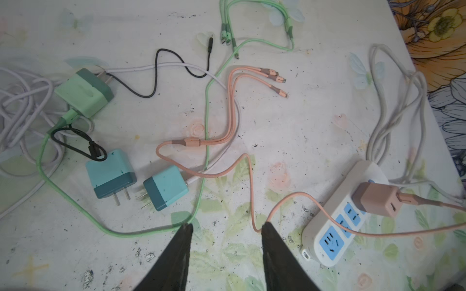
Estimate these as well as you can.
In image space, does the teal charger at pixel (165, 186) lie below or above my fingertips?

above

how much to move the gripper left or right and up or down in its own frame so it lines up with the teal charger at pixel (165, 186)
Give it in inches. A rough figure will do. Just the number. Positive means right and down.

(-3, 2)

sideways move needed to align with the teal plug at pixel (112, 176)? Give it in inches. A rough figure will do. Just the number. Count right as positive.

-5

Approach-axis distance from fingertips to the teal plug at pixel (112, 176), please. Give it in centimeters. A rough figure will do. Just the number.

10

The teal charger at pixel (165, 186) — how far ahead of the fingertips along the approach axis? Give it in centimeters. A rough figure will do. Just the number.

10

